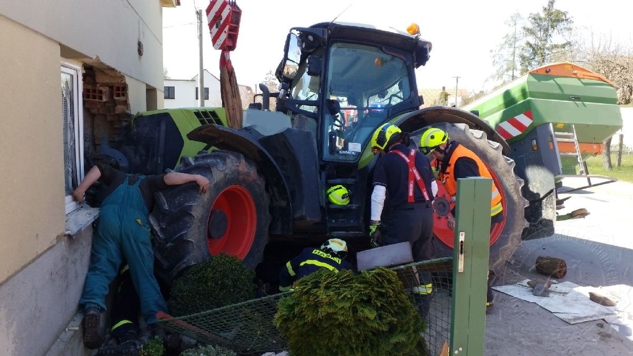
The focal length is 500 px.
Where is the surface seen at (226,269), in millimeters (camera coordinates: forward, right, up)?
(3703, -665, -675)

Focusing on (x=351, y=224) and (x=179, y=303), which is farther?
(x=351, y=224)

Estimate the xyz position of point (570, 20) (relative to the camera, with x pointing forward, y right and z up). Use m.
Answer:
(35.09, 17.69, 10.99)

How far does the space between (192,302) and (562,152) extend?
14.7ft

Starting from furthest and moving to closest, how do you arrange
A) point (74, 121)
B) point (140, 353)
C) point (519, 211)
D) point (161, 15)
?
point (161, 15)
point (519, 211)
point (74, 121)
point (140, 353)

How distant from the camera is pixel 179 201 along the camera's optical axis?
3.88 m

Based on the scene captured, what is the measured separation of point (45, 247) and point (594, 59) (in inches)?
957

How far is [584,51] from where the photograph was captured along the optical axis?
22.6m

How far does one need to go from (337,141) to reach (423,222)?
1371mm

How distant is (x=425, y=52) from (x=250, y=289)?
343 cm

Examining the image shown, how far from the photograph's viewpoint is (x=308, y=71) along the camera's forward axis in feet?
17.3

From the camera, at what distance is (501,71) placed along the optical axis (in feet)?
120

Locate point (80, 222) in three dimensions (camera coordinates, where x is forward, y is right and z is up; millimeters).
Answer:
(3447, -1612, -307)

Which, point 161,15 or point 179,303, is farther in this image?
point 161,15

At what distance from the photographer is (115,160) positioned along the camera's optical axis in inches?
196

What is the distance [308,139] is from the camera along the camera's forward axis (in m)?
4.62

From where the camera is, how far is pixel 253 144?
4344 millimetres

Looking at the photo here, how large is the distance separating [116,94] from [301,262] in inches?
118

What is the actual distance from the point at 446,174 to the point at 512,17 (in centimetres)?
3621

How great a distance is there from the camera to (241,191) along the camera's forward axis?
174 inches

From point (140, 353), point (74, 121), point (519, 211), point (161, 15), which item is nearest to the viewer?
point (140, 353)

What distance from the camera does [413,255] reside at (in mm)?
4688
